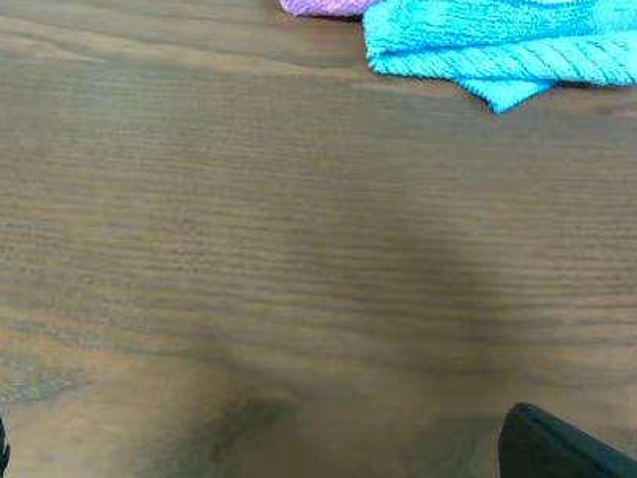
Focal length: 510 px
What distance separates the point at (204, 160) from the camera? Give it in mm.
Somewhere near 247 millimetres.
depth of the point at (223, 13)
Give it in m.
The camera is 0.312 metres from the point at (223, 13).
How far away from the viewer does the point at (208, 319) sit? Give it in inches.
Around 8.0 inches.
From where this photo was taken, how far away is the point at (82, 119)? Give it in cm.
Maybe 24.7 centimetres.
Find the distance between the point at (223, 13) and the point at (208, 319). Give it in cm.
Roughly 20.4 centimetres in a straight line.
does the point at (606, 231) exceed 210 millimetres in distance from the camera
yes
